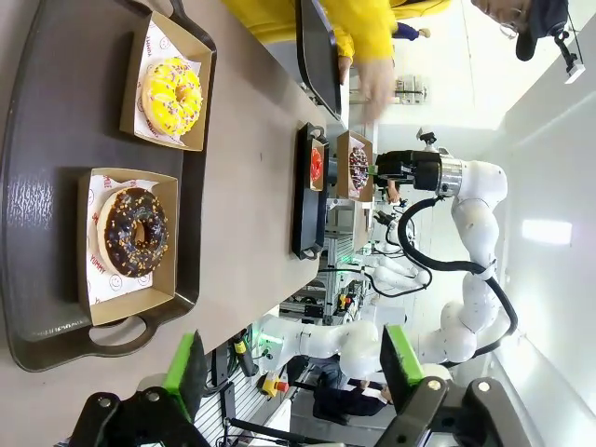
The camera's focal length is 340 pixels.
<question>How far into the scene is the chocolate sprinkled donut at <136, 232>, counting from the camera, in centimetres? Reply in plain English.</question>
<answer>The distance between the lens and the chocolate sprinkled donut at <136, 232> is 32.0 cm.</answer>
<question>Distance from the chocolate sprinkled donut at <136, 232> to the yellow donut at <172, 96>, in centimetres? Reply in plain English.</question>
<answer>Going straight from the yellow donut at <172, 96> to the chocolate sprinkled donut at <136, 232> covers 15.4 cm.</answer>
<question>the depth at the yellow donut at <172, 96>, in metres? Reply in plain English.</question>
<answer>In this image, the depth of the yellow donut at <172, 96> is roughly 0.337 m.</answer>
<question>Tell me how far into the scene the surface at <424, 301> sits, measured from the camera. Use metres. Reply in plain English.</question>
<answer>The surface at <424, 301> has a depth from the camera of 4.334 m.</answer>
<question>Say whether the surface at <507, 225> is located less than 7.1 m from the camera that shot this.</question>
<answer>yes</answer>
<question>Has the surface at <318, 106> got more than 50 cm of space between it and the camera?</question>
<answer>yes</answer>
